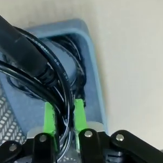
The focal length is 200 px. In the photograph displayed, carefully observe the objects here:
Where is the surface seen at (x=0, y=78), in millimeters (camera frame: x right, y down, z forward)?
(-174, -5, 399)

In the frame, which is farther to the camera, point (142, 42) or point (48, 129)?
point (142, 42)

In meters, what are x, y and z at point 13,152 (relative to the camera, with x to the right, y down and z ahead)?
(-0.035, 0.038, 0.095)

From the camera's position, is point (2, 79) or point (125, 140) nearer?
point (125, 140)

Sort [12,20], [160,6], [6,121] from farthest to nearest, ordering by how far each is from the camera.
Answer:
[6,121] → [12,20] → [160,6]

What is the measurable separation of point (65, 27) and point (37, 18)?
125mm

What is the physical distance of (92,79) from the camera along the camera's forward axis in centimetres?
39.1

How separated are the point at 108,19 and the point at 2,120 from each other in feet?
0.977

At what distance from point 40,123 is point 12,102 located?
8.2 centimetres

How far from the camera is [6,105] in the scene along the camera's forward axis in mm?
418

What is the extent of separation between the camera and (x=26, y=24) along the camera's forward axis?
344mm

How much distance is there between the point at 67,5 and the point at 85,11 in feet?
0.108

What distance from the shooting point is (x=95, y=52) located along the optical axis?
0.365 metres

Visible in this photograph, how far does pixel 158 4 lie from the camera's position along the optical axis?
0.315 metres

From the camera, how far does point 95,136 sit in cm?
10.7

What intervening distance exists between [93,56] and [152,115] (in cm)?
26.6

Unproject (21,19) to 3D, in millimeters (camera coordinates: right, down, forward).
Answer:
(-111, -114, 340)

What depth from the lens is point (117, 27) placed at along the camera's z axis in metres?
0.340

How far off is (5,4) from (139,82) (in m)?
0.303

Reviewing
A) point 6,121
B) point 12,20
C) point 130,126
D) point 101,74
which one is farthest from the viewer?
point 130,126

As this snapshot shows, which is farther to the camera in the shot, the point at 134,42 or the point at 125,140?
the point at 134,42

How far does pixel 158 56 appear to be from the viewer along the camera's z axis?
36.2cm

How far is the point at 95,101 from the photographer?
416mm
